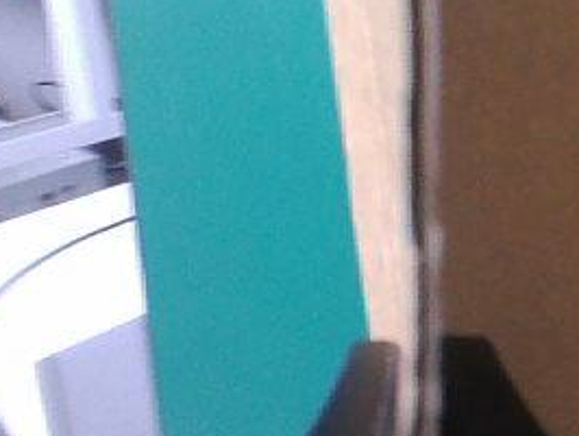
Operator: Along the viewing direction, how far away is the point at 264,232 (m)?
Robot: About 0.505 metres.
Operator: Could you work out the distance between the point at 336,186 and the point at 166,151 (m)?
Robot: Around 0.132 metres, point to point.
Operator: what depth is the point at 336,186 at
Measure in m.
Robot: I'd estimate 0.454 metres.
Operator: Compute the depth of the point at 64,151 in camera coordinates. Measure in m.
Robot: I'd say 2.214 metres.
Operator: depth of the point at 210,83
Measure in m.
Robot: Roughly 0.507 metres from the viewpoint.
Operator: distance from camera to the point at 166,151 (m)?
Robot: Approximately 0.556 metres.
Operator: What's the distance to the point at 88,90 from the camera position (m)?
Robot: Estimated at 2.215 metres.
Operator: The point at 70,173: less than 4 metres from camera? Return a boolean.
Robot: True
